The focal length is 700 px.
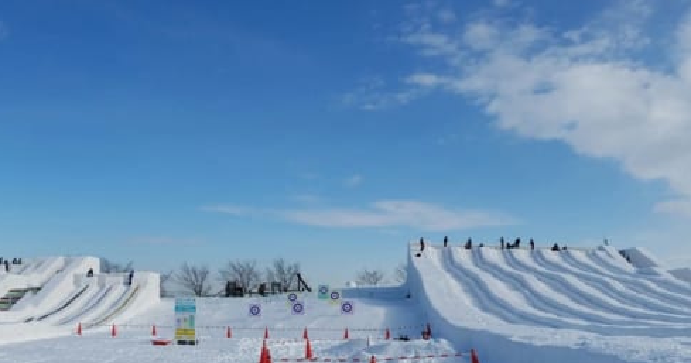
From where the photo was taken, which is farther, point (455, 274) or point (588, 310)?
point (455, 274)

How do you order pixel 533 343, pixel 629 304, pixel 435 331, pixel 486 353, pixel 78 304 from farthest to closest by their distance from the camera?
pixel 78 304 → pixel 629 304 → pixel 435 331 → pixel 486 353 → pixel 533 343

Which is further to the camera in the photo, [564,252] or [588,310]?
[564,252]

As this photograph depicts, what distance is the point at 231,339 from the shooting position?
76.5 ft

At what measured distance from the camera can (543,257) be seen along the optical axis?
41569mm

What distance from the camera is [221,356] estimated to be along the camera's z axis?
1814 cm

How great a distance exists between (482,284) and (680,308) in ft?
27.4

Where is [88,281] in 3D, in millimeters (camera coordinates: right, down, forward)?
(-14667, 5740, 38688)

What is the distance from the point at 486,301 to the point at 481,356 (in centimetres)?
1391

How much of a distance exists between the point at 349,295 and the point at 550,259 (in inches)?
482

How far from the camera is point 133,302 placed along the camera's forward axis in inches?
1337

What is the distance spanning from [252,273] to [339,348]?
56883 mm

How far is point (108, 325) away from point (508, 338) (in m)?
20.6

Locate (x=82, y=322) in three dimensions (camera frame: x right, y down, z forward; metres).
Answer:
(-11.65, 6.28, 30.03)

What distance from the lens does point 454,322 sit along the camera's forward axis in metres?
20.3

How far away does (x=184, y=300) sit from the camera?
22.4 meters

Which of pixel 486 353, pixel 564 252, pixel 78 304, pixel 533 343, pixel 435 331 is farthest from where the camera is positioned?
pixel 564 252

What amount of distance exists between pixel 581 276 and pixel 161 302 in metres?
21.4

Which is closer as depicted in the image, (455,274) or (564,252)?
(455,274)

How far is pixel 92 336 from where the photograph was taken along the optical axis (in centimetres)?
2485

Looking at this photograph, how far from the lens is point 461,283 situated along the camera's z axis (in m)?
33.4

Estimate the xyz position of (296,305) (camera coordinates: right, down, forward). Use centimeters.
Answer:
(-198, 497, 2768)

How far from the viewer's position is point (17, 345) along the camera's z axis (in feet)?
71.5
